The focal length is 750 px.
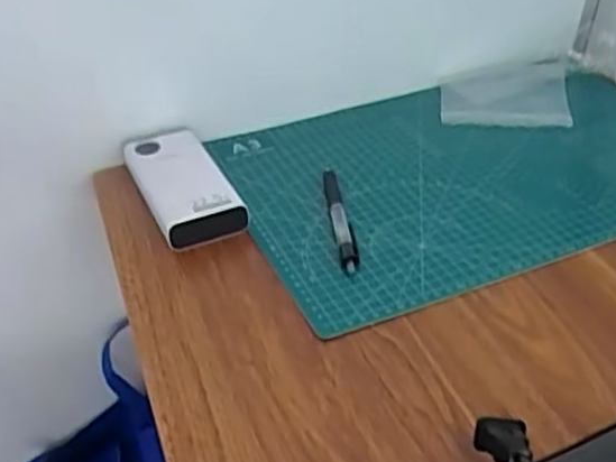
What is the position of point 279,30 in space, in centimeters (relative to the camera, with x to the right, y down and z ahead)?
(-2.2, -15.5, 58.3)

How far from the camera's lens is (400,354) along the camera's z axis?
0.497m

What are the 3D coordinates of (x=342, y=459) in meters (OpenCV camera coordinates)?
(0.020, 0.131, 0.433)

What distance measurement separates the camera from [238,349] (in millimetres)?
510

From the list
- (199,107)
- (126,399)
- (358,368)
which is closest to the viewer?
(358,368)

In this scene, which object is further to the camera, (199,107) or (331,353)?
(199,107)

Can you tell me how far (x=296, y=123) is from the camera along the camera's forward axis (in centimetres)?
79.6

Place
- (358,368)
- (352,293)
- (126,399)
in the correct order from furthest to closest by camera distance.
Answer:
(126,399), (352,293), (358,368)

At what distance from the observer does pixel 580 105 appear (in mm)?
765

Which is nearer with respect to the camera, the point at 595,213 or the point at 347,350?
the point at 347,350

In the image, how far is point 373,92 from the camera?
0.781m

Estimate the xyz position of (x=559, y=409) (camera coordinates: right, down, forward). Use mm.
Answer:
(153, 109, 451)

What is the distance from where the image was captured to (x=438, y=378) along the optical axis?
0.480m

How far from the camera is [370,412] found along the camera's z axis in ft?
1.500

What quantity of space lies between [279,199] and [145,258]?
13.3 cm

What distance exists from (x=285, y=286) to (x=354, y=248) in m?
0.061

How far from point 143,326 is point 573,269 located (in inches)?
12.56

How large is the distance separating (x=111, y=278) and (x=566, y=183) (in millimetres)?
464

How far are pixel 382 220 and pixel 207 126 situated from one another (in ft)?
0.994

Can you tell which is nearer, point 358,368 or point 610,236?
point 358,368

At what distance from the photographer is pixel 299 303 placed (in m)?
0.545

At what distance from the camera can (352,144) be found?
729 mm

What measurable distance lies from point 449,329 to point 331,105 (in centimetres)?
34.0
